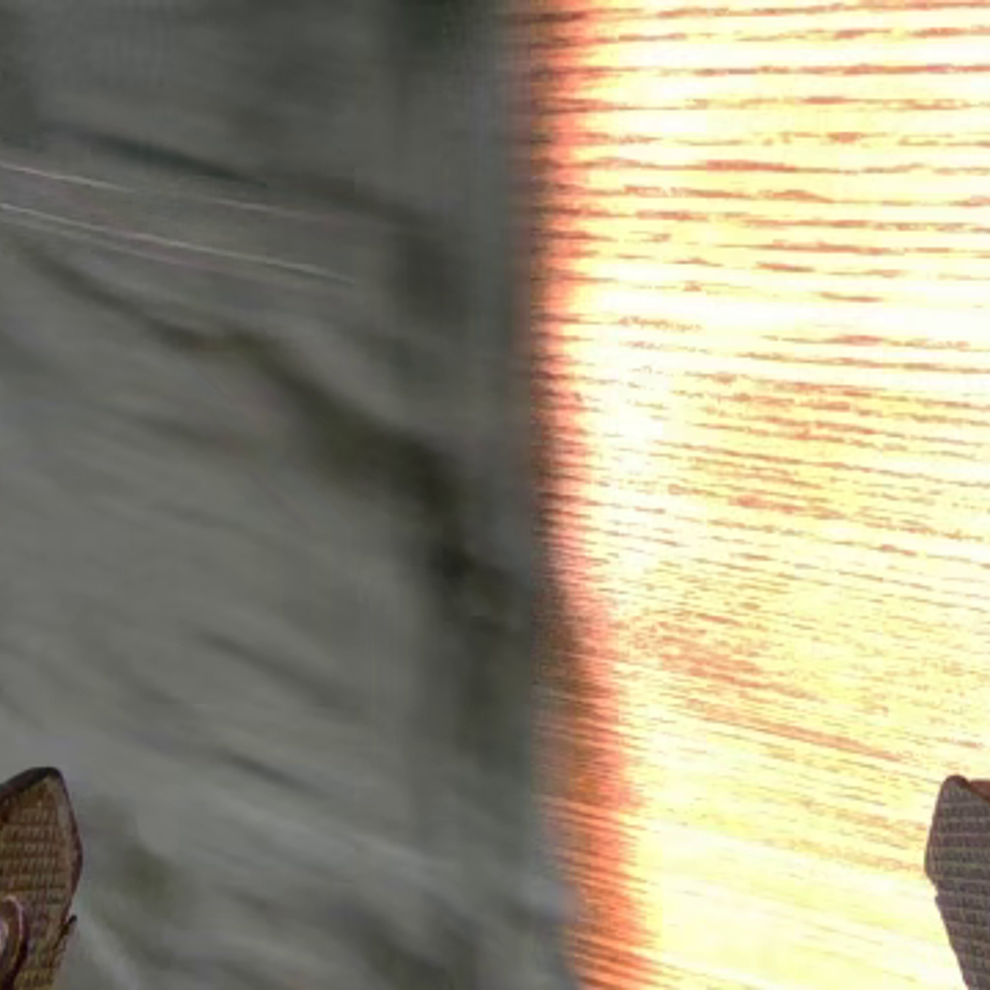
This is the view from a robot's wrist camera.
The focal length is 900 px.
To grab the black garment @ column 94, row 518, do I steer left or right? left
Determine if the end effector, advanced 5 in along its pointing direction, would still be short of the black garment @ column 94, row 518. nope
